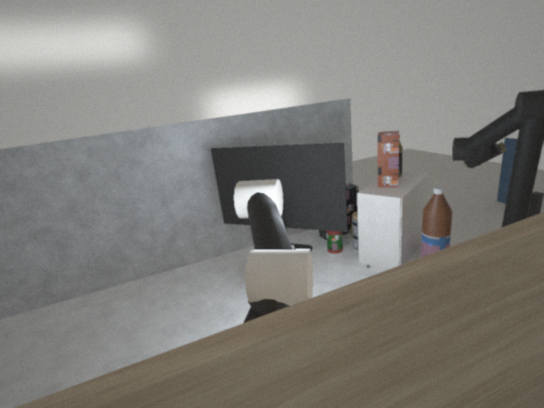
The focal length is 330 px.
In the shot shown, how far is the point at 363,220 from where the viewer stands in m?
1.202

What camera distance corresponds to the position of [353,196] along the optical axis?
1.477m

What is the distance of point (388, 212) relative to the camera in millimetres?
1130

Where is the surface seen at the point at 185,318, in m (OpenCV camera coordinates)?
(-0.283, 0.375, 1.073)

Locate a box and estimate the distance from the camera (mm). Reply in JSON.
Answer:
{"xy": [388, 159], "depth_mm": 1167}

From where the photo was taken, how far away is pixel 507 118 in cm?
88.0

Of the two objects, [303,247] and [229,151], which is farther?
[303,247]

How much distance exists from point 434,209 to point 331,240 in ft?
1.379

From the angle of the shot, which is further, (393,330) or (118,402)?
(393,330)

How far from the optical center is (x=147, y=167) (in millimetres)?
1407

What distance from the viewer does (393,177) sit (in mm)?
1183

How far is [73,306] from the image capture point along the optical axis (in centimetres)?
121.2

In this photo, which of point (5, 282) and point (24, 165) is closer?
point (24, 165)

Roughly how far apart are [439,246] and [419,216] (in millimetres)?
214

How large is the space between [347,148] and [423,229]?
78.0 centimetres

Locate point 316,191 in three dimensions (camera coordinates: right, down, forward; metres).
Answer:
(0.169, -0.047, 1.241)

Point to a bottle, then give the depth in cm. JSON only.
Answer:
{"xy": [334, 241], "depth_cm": 134.0}

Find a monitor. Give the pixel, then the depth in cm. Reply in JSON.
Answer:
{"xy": [298, 177], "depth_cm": 124.9}

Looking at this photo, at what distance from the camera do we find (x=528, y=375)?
0.345 m

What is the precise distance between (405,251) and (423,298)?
103.2 centimetres
